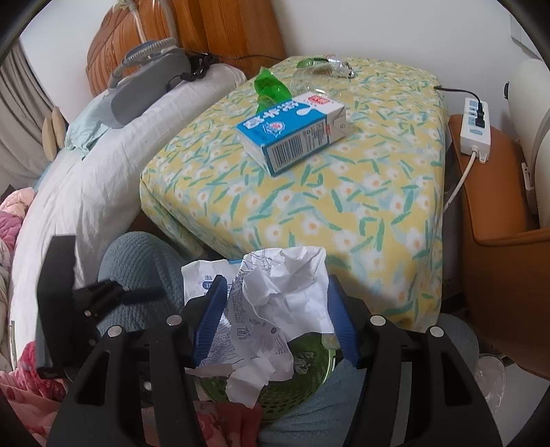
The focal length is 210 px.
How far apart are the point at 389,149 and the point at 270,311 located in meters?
0.200

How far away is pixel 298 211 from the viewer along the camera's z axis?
181 mm

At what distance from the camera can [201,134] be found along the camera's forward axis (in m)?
0.300

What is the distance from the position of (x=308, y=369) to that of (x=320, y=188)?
48.2cm

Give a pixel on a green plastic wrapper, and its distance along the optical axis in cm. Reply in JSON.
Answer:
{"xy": [269, 86], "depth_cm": 26.1}

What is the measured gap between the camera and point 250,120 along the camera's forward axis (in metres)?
0.205

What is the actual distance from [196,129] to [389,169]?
29.7 centimetres

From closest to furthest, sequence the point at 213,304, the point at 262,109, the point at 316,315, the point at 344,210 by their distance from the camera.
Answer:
the point at 213,304, the point at 316,315, the point at 344,210, the point at 262,109

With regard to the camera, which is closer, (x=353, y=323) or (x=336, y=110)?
(x=353, y=323)

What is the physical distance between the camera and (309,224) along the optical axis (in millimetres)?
172

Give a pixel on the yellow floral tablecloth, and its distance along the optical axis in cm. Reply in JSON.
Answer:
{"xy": [343, 192], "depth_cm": 18.0}

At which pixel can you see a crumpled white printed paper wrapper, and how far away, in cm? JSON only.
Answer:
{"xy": [275, 292], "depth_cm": 12.0}

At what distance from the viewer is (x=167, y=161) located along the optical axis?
0.282m

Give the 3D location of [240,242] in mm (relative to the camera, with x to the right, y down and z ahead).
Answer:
(-32, 15, 200)

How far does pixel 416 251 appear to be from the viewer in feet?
0.449

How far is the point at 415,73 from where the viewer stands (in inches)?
11.33

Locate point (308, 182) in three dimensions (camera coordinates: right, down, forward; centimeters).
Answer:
(3.3, -4.1, 19.5)

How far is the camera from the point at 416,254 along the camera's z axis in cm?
13.6

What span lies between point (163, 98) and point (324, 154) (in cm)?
39.2

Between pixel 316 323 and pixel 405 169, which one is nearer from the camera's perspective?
pixel 316 323
